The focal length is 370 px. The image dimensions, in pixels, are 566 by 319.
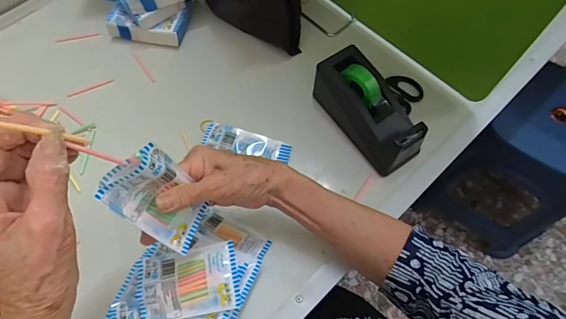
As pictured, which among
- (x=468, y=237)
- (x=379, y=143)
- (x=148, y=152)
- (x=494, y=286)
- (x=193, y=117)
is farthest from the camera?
(x=468, y=237)

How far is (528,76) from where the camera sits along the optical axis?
53.2 centimetres

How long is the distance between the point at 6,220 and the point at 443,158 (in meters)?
0.44

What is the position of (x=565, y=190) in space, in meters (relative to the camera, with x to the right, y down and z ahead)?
(0.638, 0.069, 0.834)

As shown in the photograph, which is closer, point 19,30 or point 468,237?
point 19,30

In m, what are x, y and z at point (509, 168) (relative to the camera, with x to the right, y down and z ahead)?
(0.522, 0.020, 0.850)

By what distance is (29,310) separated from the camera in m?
0.21

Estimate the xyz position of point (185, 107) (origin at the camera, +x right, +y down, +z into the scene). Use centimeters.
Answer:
(-14.0, -7.4, 52.9)

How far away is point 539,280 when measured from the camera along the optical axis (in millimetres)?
1024

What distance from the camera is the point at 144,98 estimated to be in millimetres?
528

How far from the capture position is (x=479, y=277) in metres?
0.34

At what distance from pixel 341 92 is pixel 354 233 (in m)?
0.17

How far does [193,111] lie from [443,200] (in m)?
0.84

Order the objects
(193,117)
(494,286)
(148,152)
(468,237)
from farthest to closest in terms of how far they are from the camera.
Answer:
1. (468,237)
2. (193,117)
3. (494,286)
4. (148,152)

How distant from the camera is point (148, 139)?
0.53 m

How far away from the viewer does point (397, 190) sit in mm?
454

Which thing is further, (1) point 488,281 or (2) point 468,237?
(2) point 468,237

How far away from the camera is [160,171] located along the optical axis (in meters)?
0.30

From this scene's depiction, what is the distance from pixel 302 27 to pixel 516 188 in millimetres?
899

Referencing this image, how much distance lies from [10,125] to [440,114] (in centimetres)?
44.9

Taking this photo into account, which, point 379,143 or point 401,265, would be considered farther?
point 379,143

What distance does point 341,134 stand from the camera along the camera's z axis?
0.48m

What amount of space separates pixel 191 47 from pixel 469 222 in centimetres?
90.3
